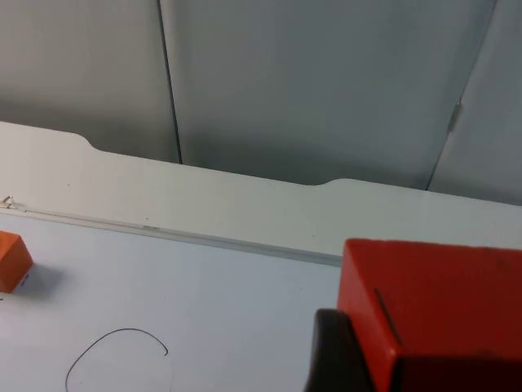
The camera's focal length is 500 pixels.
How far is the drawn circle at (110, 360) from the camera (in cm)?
52.2
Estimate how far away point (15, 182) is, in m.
0.724
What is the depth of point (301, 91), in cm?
69.2
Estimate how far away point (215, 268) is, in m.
0.616
